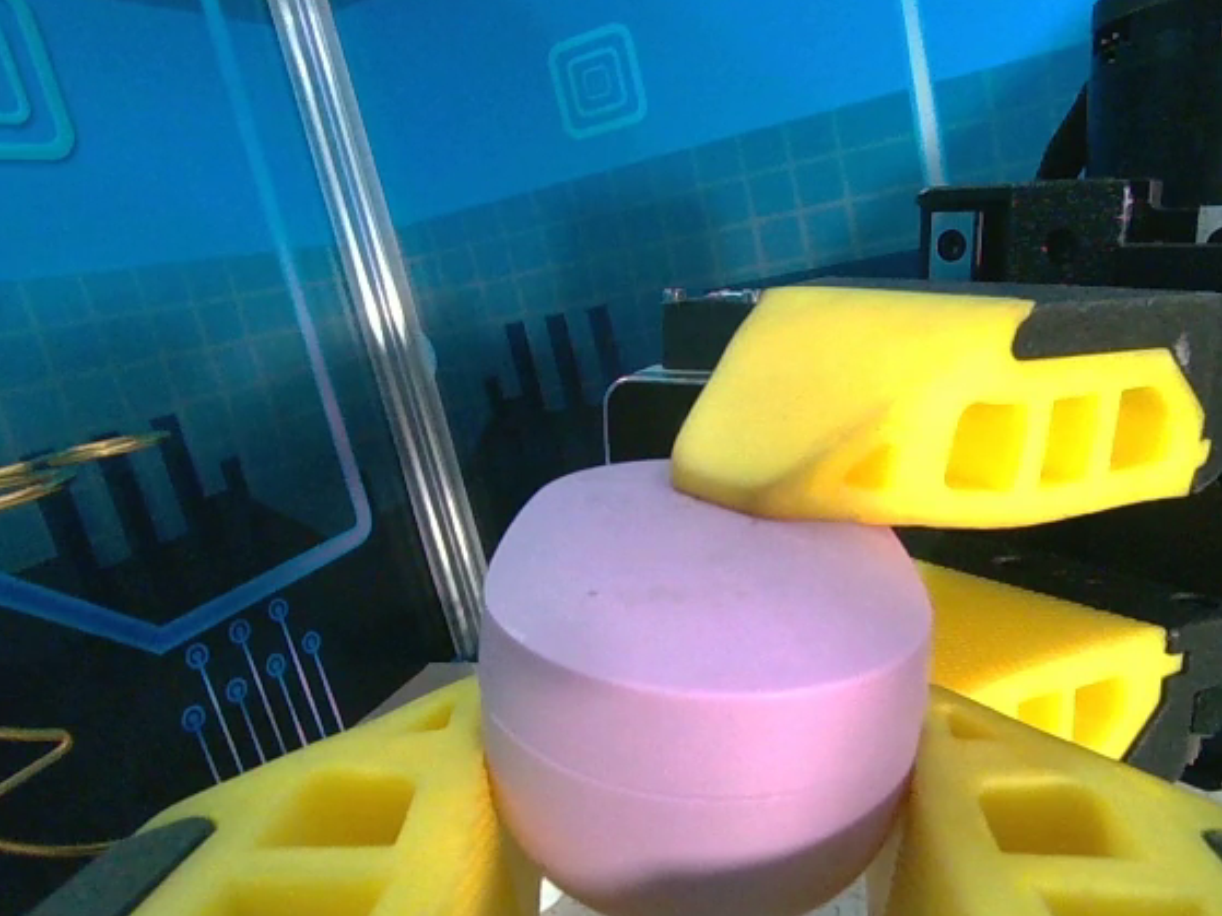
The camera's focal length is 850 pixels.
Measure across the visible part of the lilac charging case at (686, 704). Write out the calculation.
Actual size ≈ 3.5 cm
Edge pixels: (481, 642), (908, 771)
Apparent size = √((908 - 481)² + (771 - 642)²) = 446 px
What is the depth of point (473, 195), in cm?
74.4
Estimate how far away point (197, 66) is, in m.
0.660
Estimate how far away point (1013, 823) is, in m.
0.067
